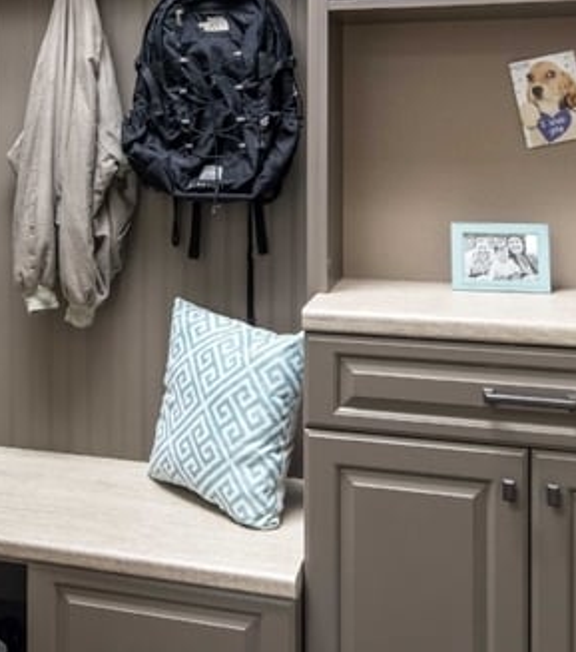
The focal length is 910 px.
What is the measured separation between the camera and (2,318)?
7.99 feet

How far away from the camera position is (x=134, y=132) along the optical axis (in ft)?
7.05

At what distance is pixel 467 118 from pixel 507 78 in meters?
0.13

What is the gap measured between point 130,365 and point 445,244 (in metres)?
0.86

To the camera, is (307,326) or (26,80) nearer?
(307,326)

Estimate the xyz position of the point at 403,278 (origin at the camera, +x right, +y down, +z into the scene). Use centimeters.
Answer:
(27, -12, 221)

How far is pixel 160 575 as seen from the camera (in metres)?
1.84

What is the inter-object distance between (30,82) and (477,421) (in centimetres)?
141

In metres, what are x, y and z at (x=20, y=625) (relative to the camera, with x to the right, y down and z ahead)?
(-0.69, 0.76, 2.41)

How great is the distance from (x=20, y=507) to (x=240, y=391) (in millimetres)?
570

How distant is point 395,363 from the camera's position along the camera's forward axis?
69.5 inches

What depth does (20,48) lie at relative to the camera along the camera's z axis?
231cm

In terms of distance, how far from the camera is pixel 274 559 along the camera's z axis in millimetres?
1874

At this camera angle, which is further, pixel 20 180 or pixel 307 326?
pixel 20 180

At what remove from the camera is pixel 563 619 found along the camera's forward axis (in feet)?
5.80

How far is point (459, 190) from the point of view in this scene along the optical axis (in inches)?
84.6

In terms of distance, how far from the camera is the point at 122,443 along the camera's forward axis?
2.40m

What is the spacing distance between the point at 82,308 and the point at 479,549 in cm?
109

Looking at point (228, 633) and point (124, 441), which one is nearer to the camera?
point (228, 633)

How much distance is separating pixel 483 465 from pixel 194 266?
900 mm

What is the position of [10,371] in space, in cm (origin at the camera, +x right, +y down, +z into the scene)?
(-75, 12, 245)
